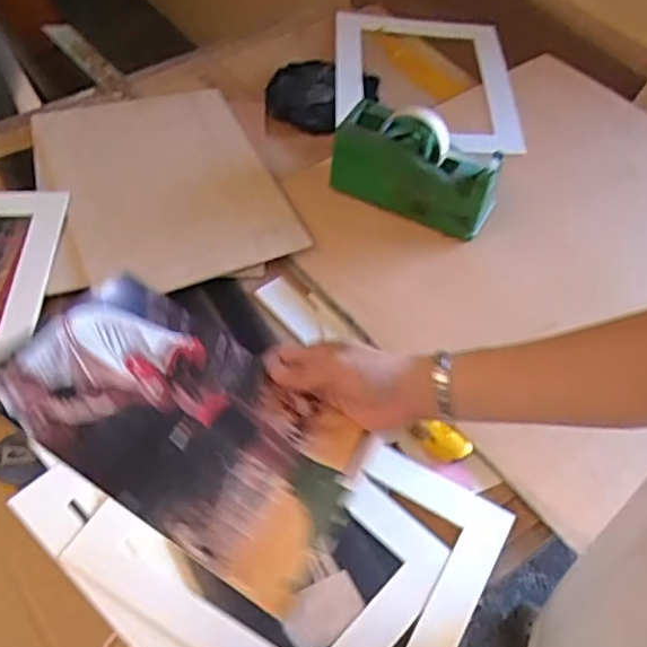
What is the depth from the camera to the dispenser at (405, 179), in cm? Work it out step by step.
Edge pixels: (335, 132), (495, 196)
Real size across the line of sight ≈ 21.3 cm
Size in the image = √((495 − 335)² + (196 − 132)²) = 172 px
Focal length ≈ 640 px
Depth = focal length × real size ÷ size in the image = 640 × 21.3 ÷ 172 = 79.3 cm
